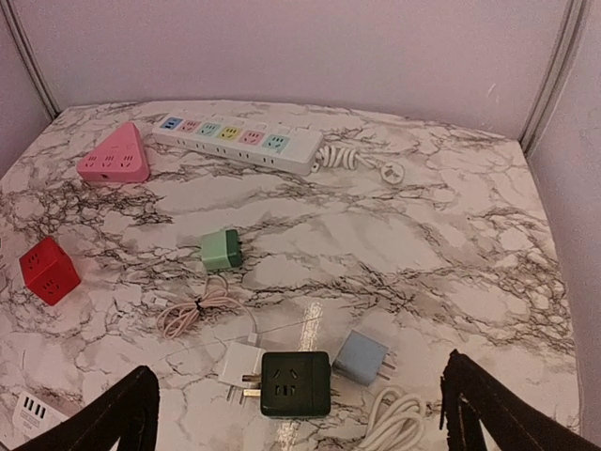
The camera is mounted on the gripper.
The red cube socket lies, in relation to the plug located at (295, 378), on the left side of it in the image.
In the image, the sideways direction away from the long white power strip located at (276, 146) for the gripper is right.
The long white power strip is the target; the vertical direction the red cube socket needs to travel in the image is up.
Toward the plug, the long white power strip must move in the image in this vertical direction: down.
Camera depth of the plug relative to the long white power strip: closer.
